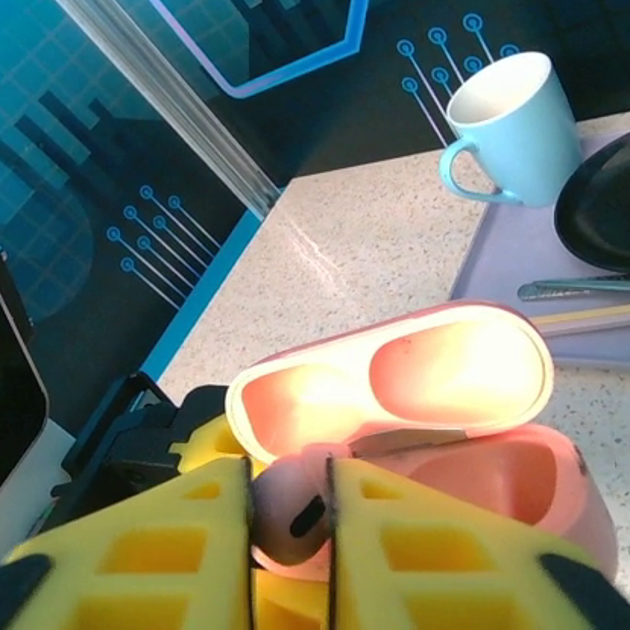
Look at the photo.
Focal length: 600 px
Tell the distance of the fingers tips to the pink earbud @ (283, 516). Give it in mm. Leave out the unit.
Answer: 9
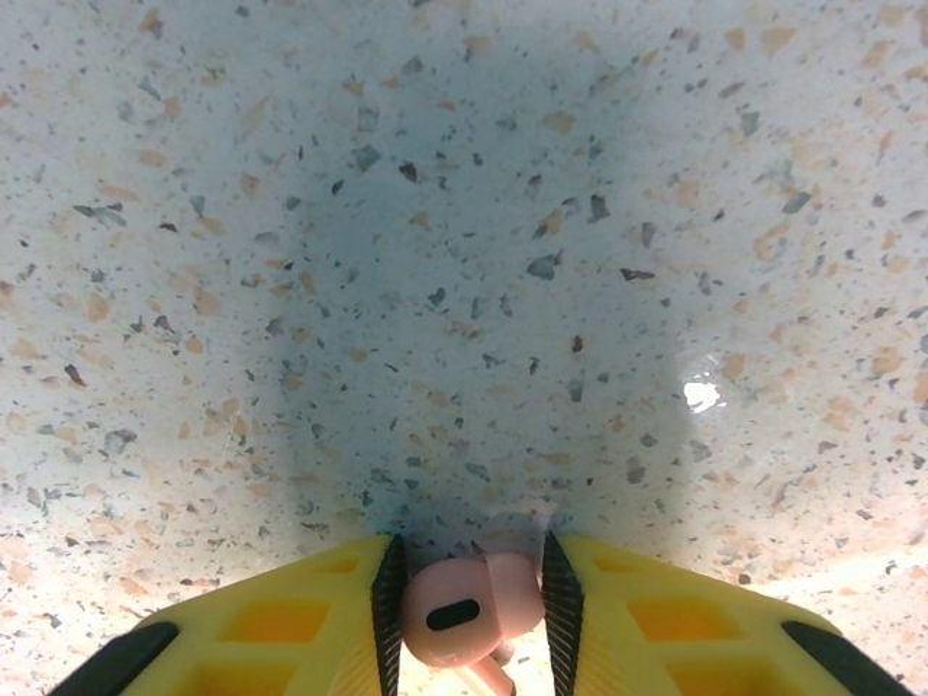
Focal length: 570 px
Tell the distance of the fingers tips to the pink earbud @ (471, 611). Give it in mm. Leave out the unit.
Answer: 9
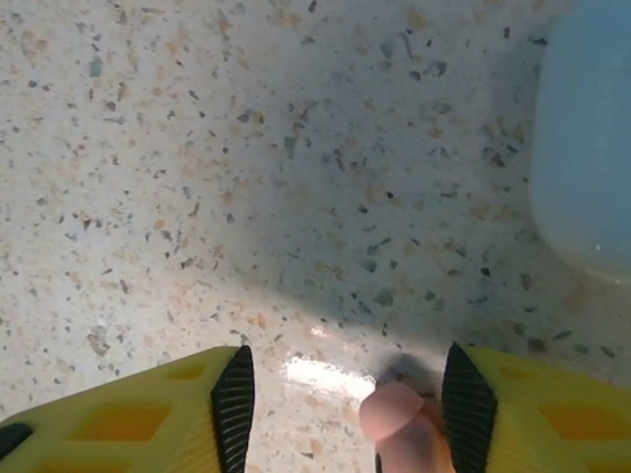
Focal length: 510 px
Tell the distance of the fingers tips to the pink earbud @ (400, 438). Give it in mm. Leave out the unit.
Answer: 18
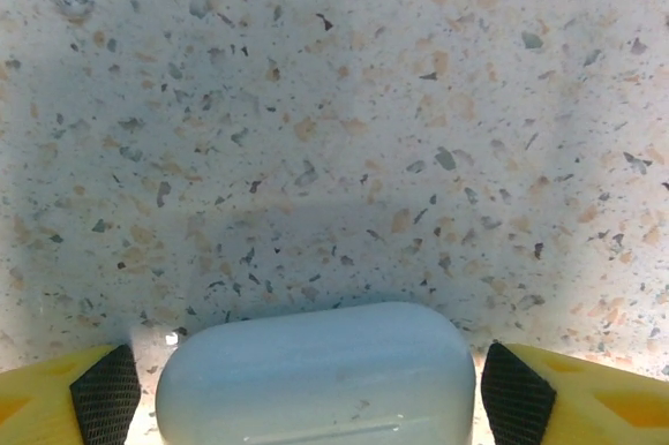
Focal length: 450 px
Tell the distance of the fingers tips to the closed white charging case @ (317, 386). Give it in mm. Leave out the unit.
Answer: 15
